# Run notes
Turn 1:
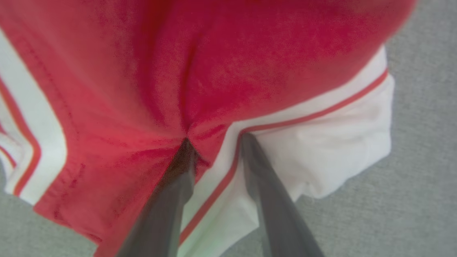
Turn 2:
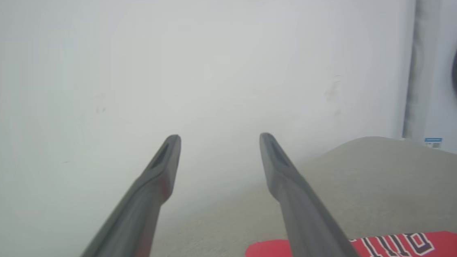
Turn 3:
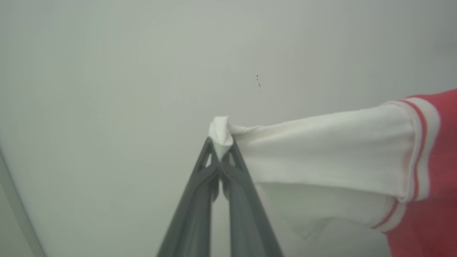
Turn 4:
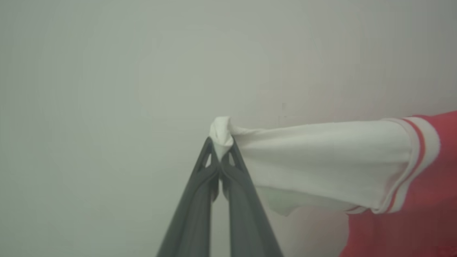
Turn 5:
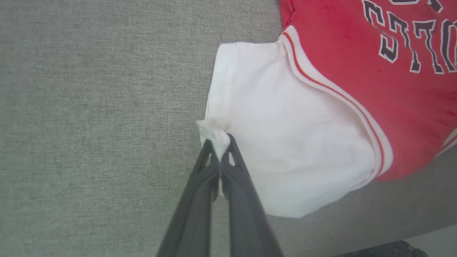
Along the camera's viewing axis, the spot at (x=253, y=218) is 2.4 in out.
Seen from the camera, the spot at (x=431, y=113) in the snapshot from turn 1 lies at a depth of 3.7 in.
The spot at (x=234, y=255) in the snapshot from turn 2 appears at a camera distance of 12.2 in.
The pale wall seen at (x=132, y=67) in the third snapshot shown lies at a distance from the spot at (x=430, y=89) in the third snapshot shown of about 36.3 in.
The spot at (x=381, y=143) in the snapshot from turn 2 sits 22.1 in from the camera.
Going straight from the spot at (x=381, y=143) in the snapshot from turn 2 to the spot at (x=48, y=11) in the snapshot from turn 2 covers 34.4 in.
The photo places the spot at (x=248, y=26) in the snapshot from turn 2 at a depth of 20.8 in.
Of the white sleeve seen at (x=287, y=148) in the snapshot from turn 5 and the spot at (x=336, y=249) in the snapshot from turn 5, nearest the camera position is the white sleeve seen at (x=287, y=148) in the snapshot from turn 5.
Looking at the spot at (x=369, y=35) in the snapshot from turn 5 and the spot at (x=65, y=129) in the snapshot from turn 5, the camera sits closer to the spot at (x=65, y=129) in the snapshot from turn 5.
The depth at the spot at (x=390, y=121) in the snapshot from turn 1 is 3.7 in.
